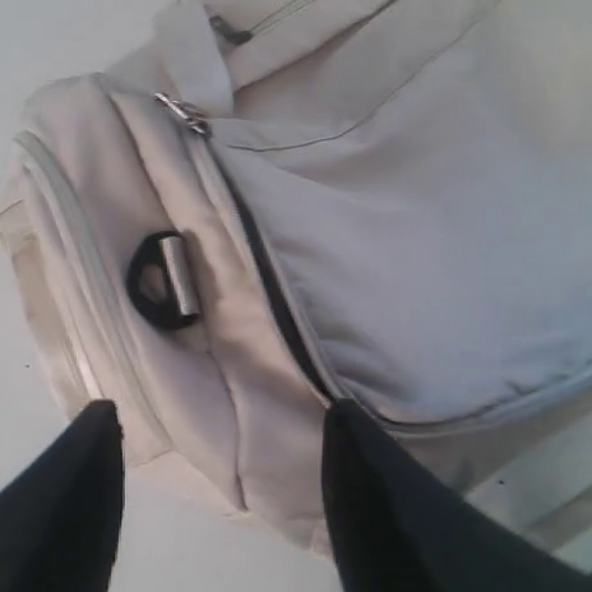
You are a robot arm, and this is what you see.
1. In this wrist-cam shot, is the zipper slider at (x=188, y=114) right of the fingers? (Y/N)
N
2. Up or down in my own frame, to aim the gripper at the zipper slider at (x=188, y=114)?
up
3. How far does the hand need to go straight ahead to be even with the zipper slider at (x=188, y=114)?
0.216 m
